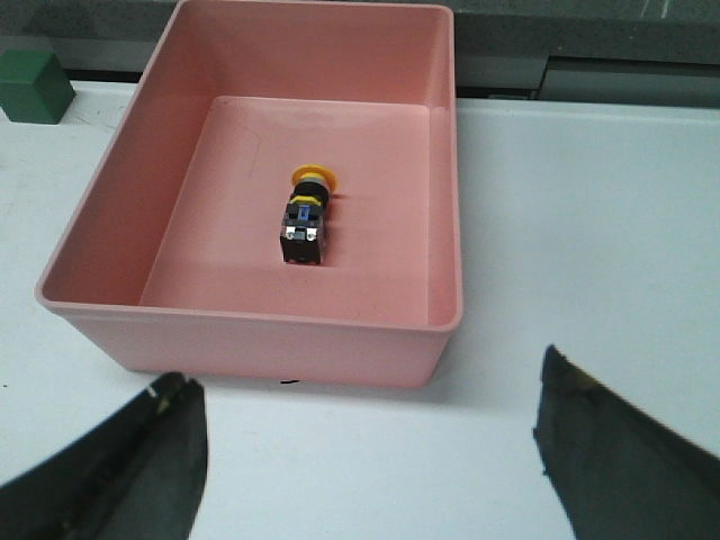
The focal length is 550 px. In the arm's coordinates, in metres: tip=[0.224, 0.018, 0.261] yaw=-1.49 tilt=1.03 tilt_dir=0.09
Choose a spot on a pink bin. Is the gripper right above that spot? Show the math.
Pink bin: pixel (165, 270)
Going straight down, the gripper lands: below the picture
Error right in the picture ~ -0.162 m
Error up in the picture ~ 0.219 m
Picture right, in the arm's axes = (cos(yaw), sin(yaw)) = (cos(-1.49), sin(-1.49)) = (0.081, -0.997)
Picture up, in the arm's axes = (-sin(yaw), cos(yaw)) = (0.997, 0.081)
Move = error right * picture right + error up * picture up = -0.162 * (0.081, -0.997) + 0.219 * (0.997, 0.081) = (0.205, 0.179) m
New position = tip + move = (0.224, 0.018) + (0.205, 0.179) = (0.429, 0.197) m
Length of the move = sqrt(0.205**2 + 0.179**2) = 0.272 m
Lined up (within 0.02 m)? 0.272 >= 0.02, so no
